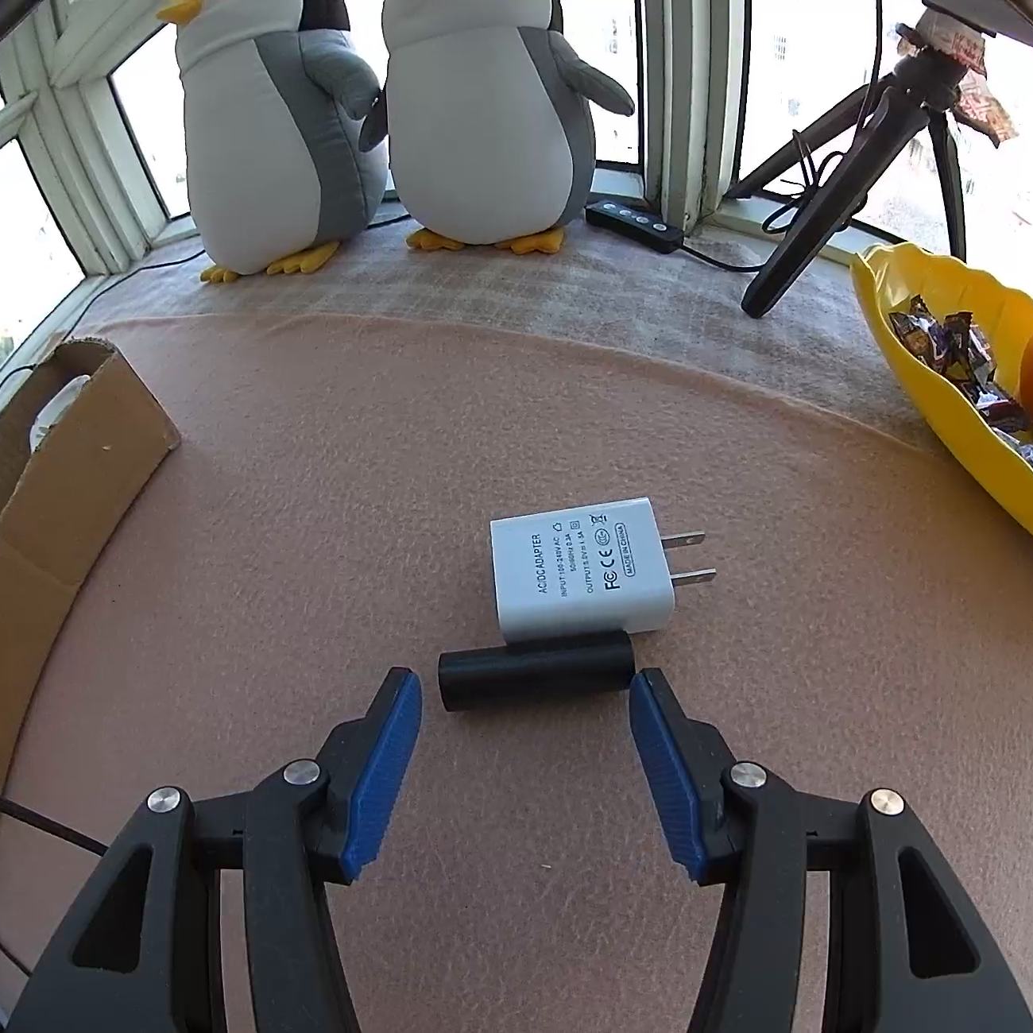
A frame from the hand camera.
<question>Camera directions only: what left/right, up/down and forward/back move takes the black cylinder at 535,682 to the white AC adapter at 582,574?
A) 1.2 cm to the right, 2.8 cm down, 0.4 cm forward B) 1.2 cm to the right, 2.8 cm up, 0.4 cm forward</question>
<answer>B)</answer>
<question>Does the black cylinder have a width below 0.7 cm?
A) Yes B) No</question>
<answer>B)</answer>
